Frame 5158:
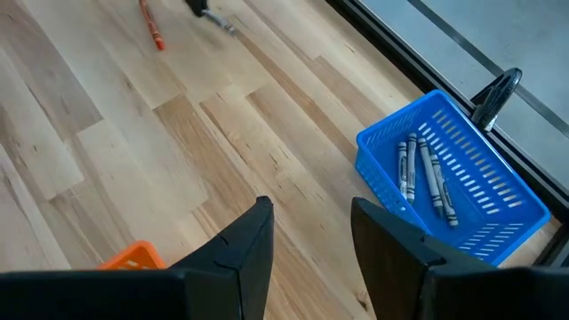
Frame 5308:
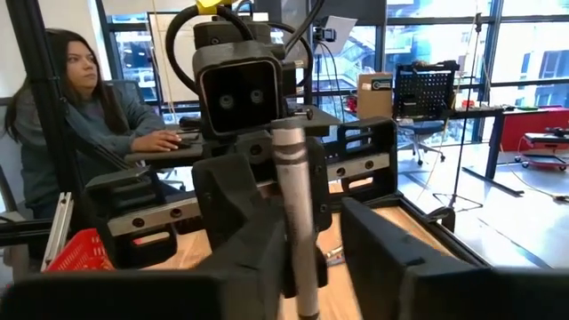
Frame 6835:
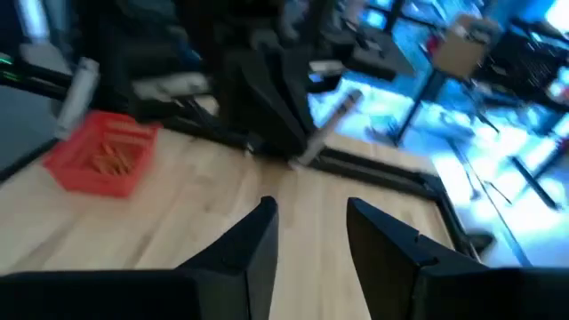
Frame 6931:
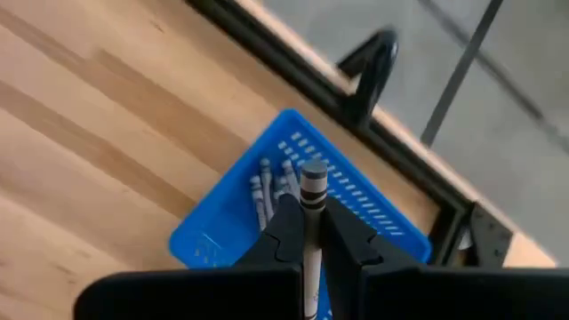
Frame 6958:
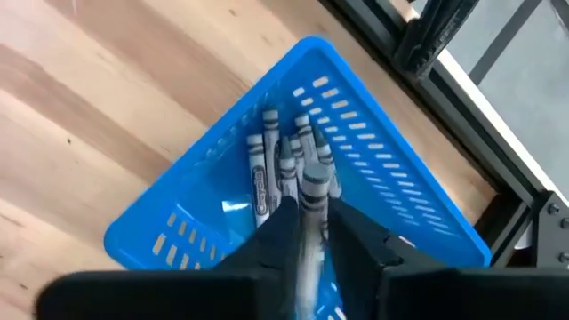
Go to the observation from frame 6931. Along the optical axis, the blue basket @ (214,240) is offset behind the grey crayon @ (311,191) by 13.0 cm.
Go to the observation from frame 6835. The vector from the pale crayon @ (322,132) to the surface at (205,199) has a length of 34.7 cm.
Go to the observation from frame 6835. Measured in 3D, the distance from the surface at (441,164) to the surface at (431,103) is 115.1 cm.
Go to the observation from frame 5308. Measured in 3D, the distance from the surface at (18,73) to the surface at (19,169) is 138.7 cm.
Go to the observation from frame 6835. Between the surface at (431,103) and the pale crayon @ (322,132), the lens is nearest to the pale crayon @ (322,132).
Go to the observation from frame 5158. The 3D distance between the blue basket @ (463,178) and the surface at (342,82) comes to 17.2 cm.
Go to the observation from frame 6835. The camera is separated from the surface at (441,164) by 255.2 cm.
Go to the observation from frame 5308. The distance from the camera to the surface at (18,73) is 206.6 cm.
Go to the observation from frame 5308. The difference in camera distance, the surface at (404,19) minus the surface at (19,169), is 227.4 cm.
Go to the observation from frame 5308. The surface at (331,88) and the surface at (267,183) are 343.4 cm apart.
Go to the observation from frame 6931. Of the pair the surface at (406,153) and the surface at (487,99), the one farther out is the surface at (487,99).
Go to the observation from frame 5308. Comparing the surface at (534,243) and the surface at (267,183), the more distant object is the surface at (534,243).
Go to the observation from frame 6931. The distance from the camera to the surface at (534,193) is 168.4 cm.
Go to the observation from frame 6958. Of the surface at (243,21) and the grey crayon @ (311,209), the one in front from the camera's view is the grey crayon @ (311,209).
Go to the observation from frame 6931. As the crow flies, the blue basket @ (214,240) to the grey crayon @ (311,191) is 15.3 cm.
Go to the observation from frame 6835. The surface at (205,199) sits 47.2 cm from the camera.
